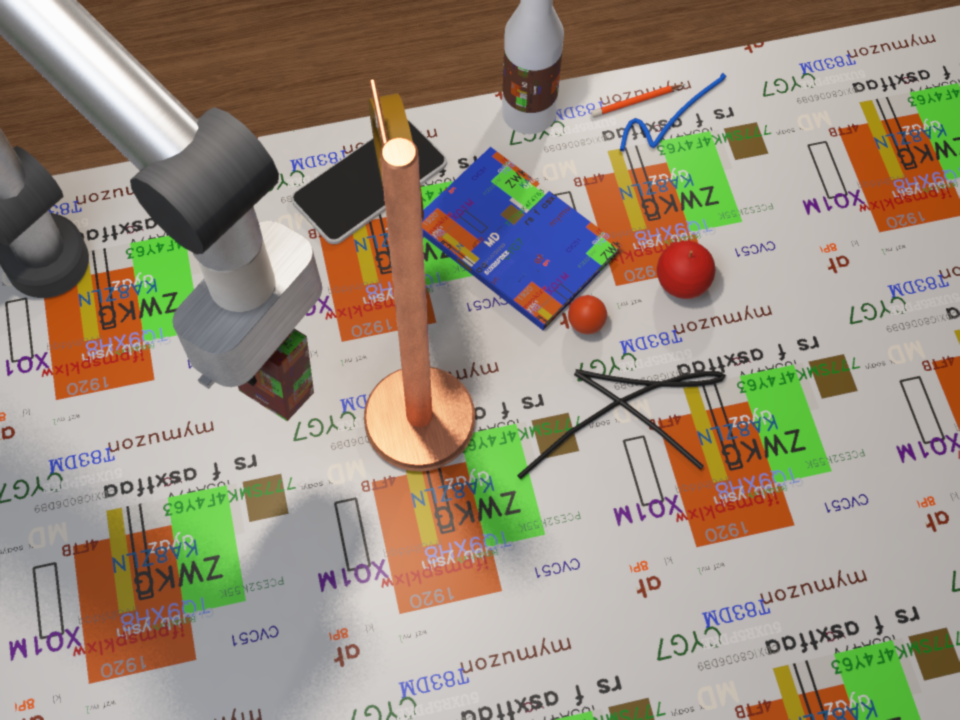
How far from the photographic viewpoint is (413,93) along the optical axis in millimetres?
2315

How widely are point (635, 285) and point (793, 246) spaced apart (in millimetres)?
175

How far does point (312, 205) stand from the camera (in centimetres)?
150.4

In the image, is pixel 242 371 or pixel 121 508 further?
pixel 121 508

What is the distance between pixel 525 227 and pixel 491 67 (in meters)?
0.917

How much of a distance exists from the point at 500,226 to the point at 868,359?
0.400 metres

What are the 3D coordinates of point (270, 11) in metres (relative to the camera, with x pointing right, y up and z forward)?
(-0.351, 0.584, 2.383)

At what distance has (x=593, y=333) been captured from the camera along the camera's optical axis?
4.717ft

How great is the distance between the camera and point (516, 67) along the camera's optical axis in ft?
4.774

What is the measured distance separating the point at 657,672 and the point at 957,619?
288 mm

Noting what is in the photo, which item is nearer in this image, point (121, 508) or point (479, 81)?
point (121, 508)

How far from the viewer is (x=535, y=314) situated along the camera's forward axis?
144.5 centimetres

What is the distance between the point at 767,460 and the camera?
1.395 metres

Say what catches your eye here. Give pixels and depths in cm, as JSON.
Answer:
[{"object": "book", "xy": [517, 237], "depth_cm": 148.3}, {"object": "phone", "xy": [357, 189], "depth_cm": 151.3}]

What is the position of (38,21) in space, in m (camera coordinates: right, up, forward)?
(-0.276, 0.211, 0.888)

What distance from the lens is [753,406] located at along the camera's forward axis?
4.657 ft

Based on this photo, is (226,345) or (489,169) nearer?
(226,345)

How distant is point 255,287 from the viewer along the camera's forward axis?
100.7 centimetres
